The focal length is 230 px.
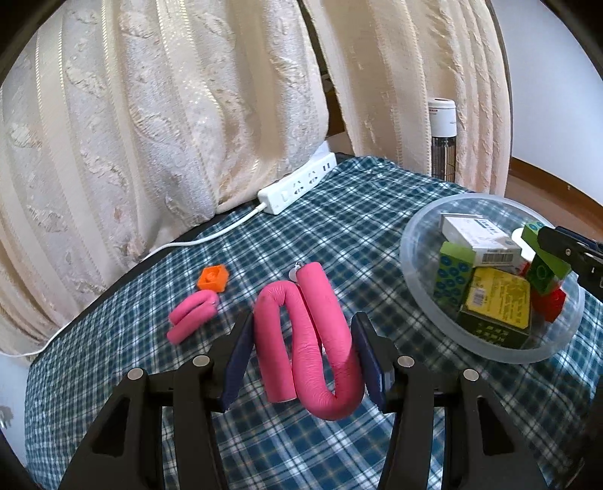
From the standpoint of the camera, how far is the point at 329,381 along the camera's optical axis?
157 mm

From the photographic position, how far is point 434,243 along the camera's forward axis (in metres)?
0.242

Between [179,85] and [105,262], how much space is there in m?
0.371

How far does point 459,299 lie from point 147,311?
401 mm

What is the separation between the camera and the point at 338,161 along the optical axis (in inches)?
19.50

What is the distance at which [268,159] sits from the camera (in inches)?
15.10

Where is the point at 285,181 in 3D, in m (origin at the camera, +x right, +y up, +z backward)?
(-0.028, 0.126, -0.381)

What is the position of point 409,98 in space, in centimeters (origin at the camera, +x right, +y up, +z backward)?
(23.3, 34.5, -38.2)

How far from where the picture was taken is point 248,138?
1.338 feet

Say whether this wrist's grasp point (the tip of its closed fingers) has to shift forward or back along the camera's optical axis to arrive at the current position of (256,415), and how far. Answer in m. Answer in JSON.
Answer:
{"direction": "forward", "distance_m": 0.027}

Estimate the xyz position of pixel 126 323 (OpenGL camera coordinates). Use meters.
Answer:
(-0.286, -0.110, -0.286)

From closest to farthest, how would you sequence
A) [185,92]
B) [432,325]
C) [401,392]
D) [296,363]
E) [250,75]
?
1. [401,392]
2. [296,363]
3. [432,325]
4. [185,92]
5. [250,75]

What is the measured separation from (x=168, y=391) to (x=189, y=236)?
413 mm

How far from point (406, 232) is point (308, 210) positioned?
0.602 feet

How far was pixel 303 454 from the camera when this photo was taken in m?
0.126

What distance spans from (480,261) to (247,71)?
0.459 metres

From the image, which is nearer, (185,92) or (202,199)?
(185,92)

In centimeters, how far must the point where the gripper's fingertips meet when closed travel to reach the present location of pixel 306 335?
3.0

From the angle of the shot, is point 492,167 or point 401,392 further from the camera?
point 492,167

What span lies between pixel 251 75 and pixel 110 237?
0.408 meters

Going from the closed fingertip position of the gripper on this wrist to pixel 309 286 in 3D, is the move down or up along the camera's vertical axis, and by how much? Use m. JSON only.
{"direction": "up", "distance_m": 0.020}

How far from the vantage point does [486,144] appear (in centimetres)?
76.2

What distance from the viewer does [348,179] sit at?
41.9 centimetres

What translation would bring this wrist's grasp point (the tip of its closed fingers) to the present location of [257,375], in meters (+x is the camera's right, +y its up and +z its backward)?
(-0.040, -0.073, -0.057)

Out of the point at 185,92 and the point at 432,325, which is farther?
the point at 185,92

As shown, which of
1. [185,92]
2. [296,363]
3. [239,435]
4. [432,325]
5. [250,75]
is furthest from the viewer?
[250,75]

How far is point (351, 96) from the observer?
1.470 ft
